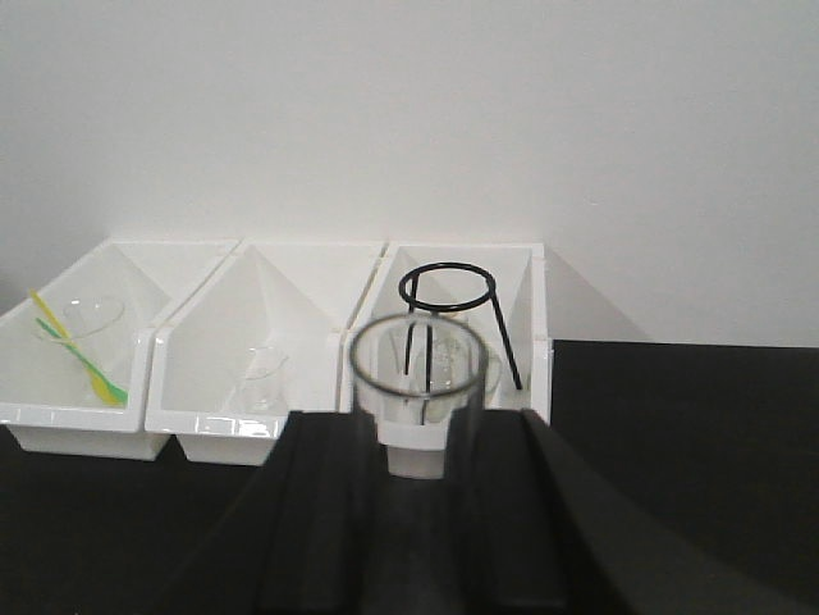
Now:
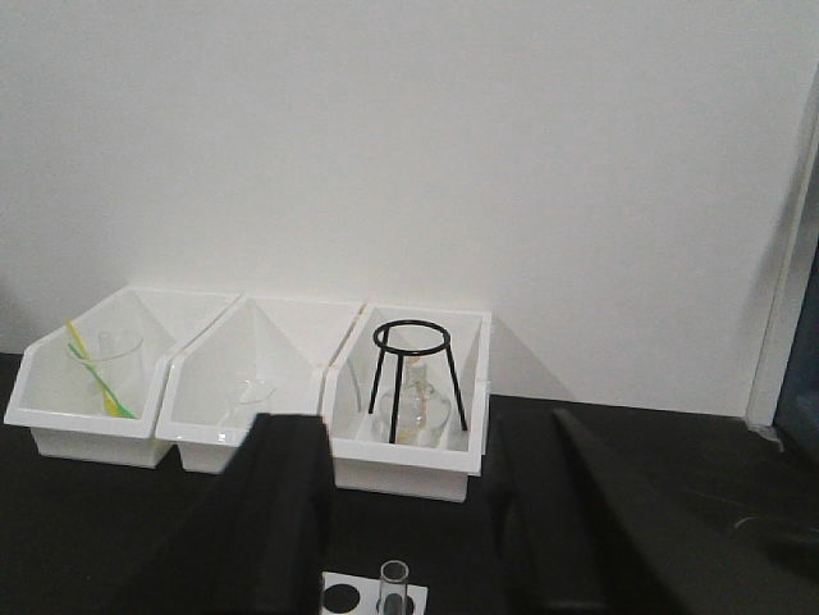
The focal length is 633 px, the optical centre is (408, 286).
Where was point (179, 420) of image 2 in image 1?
[172, 408]
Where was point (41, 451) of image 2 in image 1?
[23, 446]
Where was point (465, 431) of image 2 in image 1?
[520, 390]
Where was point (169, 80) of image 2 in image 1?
out of view
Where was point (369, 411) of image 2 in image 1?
[404, 372]
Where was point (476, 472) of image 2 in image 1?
hidden
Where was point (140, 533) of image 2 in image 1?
[137, 549]
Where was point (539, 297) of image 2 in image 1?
[603, 221]
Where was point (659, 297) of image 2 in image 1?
[759, 210]
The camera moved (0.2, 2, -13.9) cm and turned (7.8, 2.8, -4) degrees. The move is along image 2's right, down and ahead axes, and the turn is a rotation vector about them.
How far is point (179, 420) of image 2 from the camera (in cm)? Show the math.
Same point in image 1: (172, 408)
Lens distortion: small
Without the rotation = (172, 408) rotated by (-7.8, -2.8, 4) degrees = (115, 485)
Shift in y = 485 - 420 = 65 px
Pixels from centre = 485 - 286 = 199 px
Depth = (focal length * move down - pixels from centre * move ahead) / shift = (633 * 2 - 199 * (-13.9)) / 65 = (1266 - (-2766.1)) / 65 = 4032.1 / 65 = 62.0 cm
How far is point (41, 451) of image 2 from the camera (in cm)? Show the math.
Same point in image 1: (23, 446)
Lens distortion: small
Without the rotation = (23, 446) rotated by (-7.8, -2.8, 4) degrees = (-53, 517)
Shift in x = -53 - 41 = -94 px
Pixels from centre = -53 - 408 = -461 px
Depth = (focal length * move right - pixels from centre * move ahead) / shift = (633 * 0.2 - (-461) * (-13.9)) / (-94) = (126.6 - 6407.9) / (-94) = -6281.3 / (-94) = 66.8 cm
